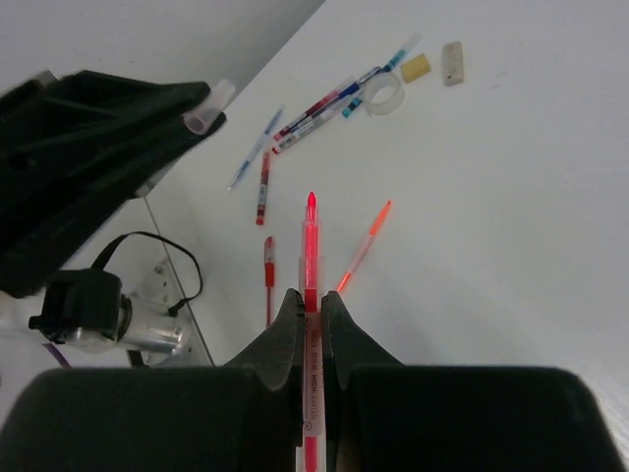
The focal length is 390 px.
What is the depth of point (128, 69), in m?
0.63
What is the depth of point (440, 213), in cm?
40.1
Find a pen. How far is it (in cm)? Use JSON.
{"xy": [273, 122], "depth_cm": 57.9}
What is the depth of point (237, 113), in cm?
63.6
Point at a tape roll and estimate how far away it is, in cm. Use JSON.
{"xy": [383, 81], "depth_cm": 49.2}
